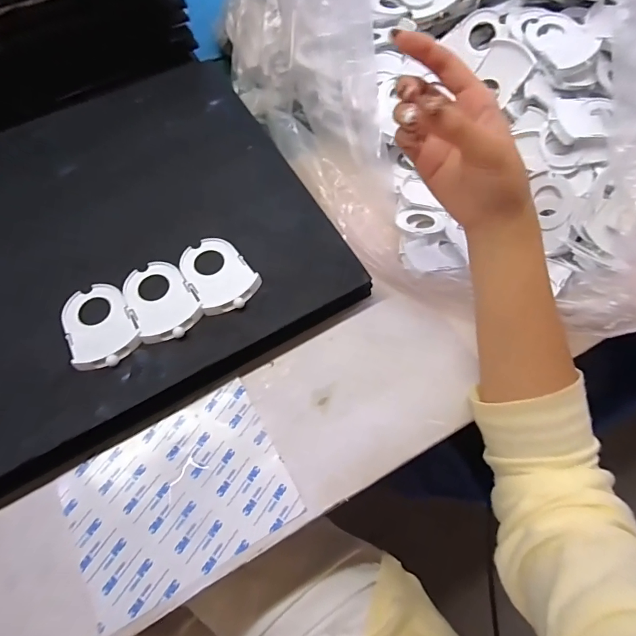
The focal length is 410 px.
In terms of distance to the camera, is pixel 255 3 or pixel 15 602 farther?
pixel 255 3

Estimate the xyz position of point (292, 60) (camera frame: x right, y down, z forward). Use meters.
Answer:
(-0.029, -0.292, 0.471)

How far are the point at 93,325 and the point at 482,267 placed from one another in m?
0.340

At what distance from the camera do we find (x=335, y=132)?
471 millimetres

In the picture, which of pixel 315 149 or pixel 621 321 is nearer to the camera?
pixel 621 321

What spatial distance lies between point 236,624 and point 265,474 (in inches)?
9.17

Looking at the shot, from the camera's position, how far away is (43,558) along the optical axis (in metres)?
0.336

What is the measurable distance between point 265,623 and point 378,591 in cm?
12.4

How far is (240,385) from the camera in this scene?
1.281 ft

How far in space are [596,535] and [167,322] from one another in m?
0.359

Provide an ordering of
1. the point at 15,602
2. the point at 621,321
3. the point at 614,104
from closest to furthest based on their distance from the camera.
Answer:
the point at 15,602 → the point at 621,321 → the point at 614,104

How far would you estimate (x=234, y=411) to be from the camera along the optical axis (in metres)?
0.381

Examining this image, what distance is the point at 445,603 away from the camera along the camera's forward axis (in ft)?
2.916

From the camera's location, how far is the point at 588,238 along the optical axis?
416 millimetres

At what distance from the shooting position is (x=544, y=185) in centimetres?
40.7

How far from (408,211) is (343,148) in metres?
0.104

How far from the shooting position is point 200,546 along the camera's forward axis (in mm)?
337

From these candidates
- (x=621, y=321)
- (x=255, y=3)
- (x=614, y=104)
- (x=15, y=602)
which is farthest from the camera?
(x=255, y=3)

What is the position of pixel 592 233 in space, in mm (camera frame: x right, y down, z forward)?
(276, -85, 416)

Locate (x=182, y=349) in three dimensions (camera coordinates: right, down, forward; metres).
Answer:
(-0.120, 0.028, 0.367)

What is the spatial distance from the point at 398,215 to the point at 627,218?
211 millimetres

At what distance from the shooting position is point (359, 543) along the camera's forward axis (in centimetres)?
51.2

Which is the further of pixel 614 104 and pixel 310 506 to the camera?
pixel 614 104
